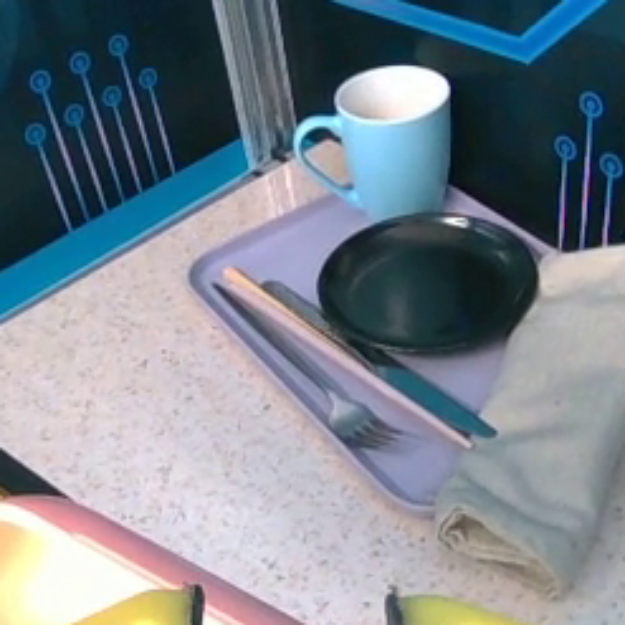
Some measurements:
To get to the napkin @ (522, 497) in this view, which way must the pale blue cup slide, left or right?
right
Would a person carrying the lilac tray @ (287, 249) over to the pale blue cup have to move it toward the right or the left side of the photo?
right
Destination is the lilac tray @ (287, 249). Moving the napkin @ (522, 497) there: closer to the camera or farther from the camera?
farther
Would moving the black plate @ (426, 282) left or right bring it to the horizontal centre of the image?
left
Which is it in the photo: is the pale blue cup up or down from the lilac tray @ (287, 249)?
up
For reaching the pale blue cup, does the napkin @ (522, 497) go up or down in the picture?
up
